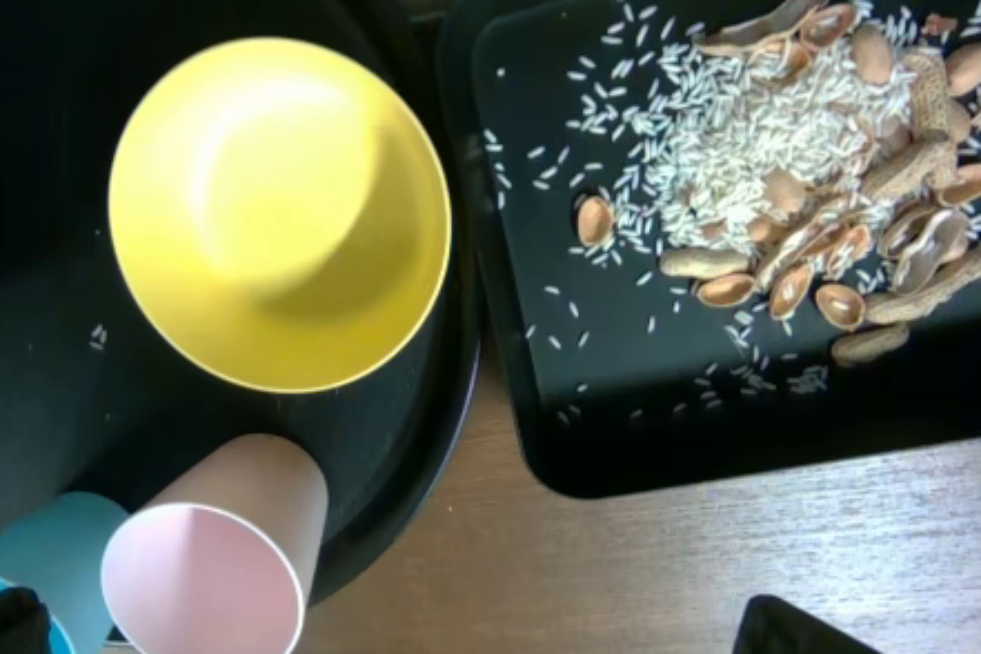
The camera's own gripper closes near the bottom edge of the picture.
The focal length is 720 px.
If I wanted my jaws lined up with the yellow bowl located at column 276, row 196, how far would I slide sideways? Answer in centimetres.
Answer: The side-to-side move that centers the gripper on the yellow bowl located at column 276, row 196 is 4.5 cm left.
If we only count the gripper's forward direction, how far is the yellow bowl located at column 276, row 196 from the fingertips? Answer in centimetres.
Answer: Along the tool axis, the yellow bowl located at column 276, row 196 sits beyond the tool tip by 21.6 cm.
